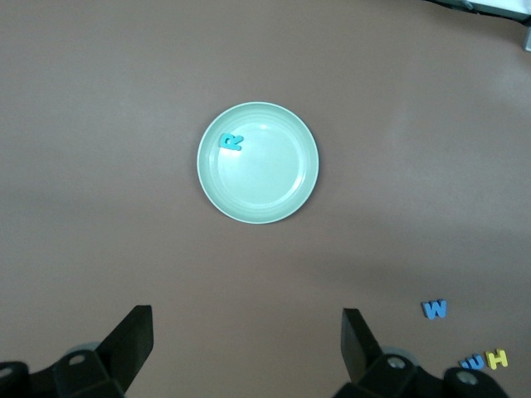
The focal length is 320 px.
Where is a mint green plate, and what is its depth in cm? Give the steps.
Location: (257, 153)
Opposite edges: (197, 162), (318, 162)
Size in the image = 318 - 197 = 121 px
True size ≈ 19.9 cm
Distance = focal length × true size / size in the image = 320 × 19.9 / 121 = 52.6 cm
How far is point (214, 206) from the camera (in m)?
0.56
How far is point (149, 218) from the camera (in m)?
0.56
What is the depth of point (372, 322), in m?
0.58
